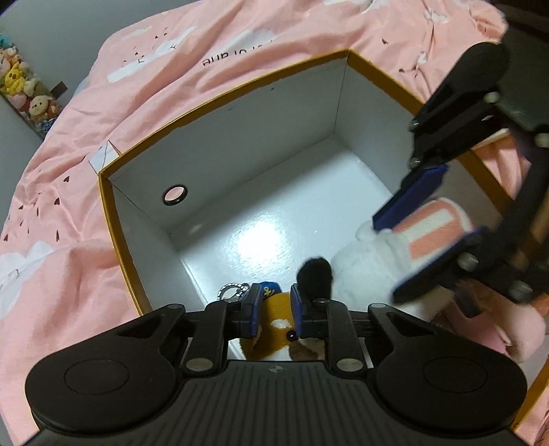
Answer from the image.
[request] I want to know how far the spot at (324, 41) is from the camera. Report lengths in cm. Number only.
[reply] 34.4
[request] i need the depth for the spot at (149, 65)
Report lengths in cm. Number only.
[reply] 40.5
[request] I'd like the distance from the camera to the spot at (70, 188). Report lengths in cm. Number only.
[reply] 29.5
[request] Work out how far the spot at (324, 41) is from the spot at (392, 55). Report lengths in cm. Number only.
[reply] 11.9
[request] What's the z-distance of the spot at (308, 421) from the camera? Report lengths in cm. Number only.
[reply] 4.2
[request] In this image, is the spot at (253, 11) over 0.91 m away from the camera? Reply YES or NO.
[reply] NO.
